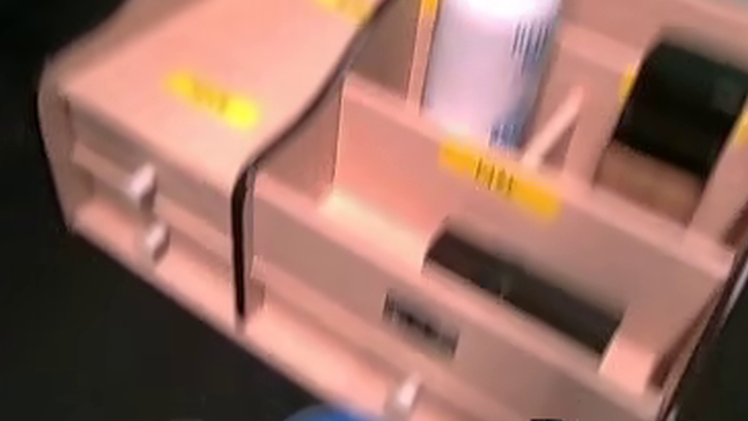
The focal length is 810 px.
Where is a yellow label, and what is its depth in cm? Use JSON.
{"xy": [499, 178], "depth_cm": 30.1}
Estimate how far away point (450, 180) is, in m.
0.32
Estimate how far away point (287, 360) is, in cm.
34.7
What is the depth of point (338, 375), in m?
0.34
